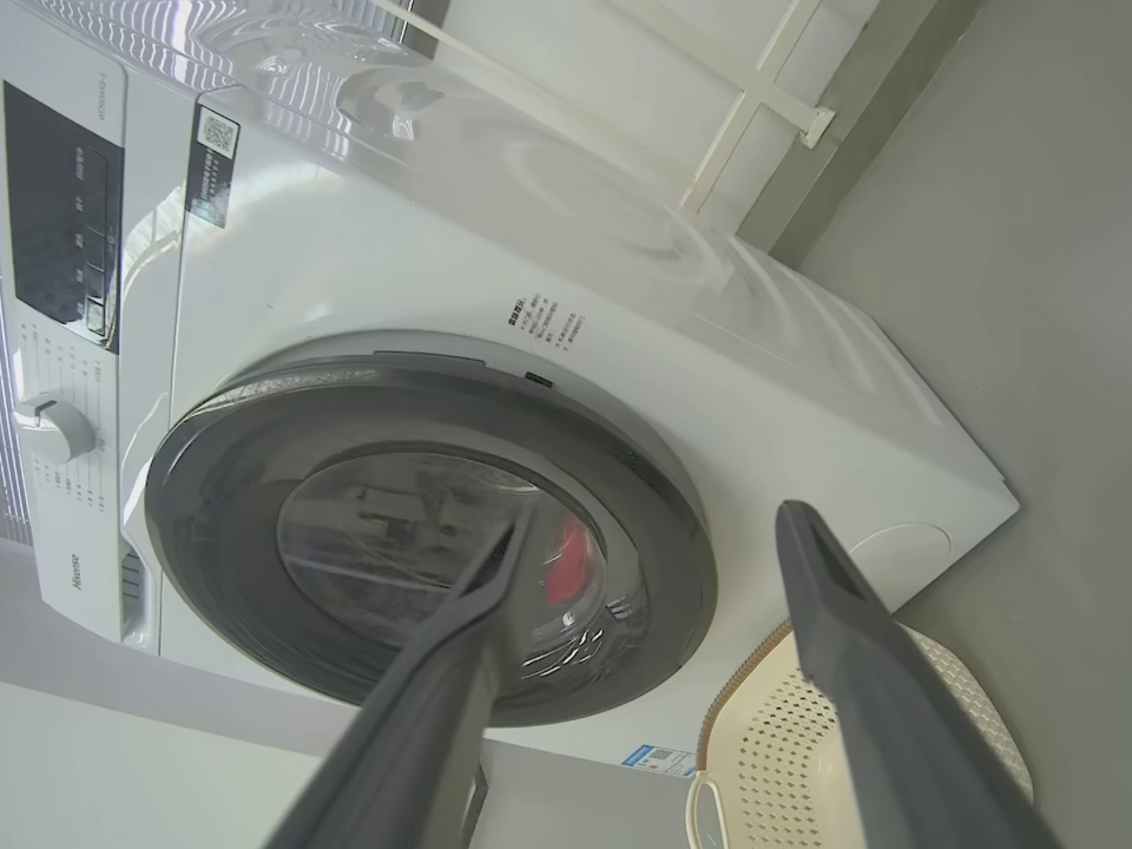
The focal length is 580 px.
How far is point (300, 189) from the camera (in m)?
0.341
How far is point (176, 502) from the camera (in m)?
0.433
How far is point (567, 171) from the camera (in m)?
0.590
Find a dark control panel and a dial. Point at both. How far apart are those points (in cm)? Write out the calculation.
Dark control panel: at (61, 214), depth ~ 35.0 cm
Dial: at (53, 428), depth ~ 42.3 cm
Gap across the image ~ 15.3 cm
Depth gap = 42.3 - 35.0 = 7.3 cm
Distance = sqrt(gap across the image**2 + depth gap**2) = sqrt(15.3**2 + 7.3**2) = 17.0 cm
